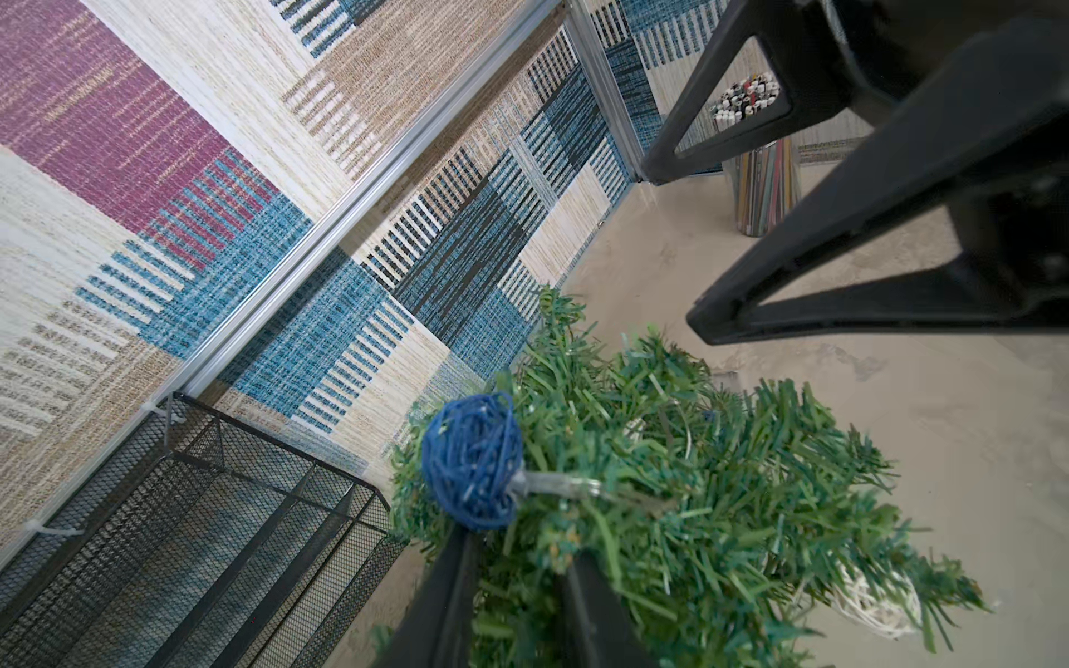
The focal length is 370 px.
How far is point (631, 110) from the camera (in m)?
0.784
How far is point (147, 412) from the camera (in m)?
0.384
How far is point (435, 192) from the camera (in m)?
0.598
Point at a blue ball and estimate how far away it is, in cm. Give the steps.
Position in the image: (473, 441)
Edges: (422, 468), (522, 458)
Span in the image = √((522 - 422)² + (468 - 458)²) = 100 px
Actual span ≈ 2.3 cm
Depth = focal length × actual span / span in the image = 370 × 2.3 / 100 = 8.5 cm
